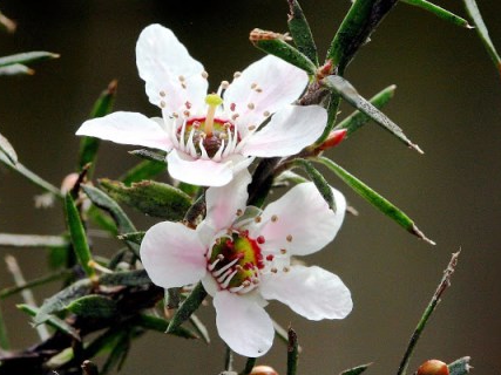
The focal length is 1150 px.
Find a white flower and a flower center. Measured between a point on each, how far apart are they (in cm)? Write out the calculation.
White flower: at (212, 116), depth ≈ 6.6 cm
Flower center: at (236, 261), depth ≈ 6.5 cm
Difference across the image ≈ 0.8 cm
Depth difference = 6.6 − 6.5 = 0.1 cm
Distance = √(difference across the image² + depth difference²) = √(0.8² + 0.1²) = 0.8 cm
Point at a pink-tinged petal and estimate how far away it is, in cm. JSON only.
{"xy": [127, 130], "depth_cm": 6.3}
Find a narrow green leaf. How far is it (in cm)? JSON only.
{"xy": [373, 198], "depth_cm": 6.3}
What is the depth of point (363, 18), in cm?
6.1
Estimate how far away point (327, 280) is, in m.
0.065
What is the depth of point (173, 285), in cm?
6.2
